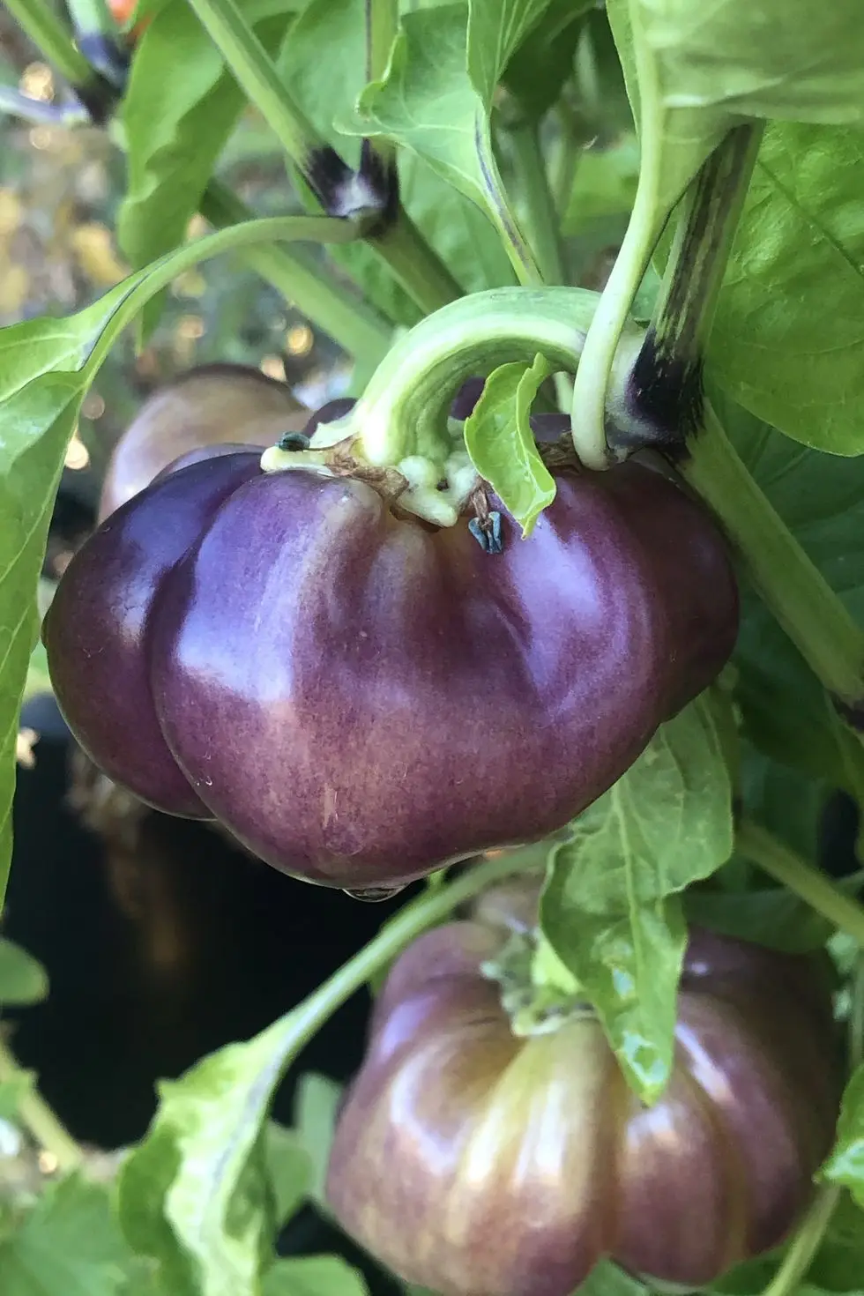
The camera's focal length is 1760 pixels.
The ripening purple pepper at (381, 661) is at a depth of 18.1 centimetres.
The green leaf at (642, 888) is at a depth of 24.3 centimetres.
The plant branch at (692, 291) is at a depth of 17.5 centimetres.
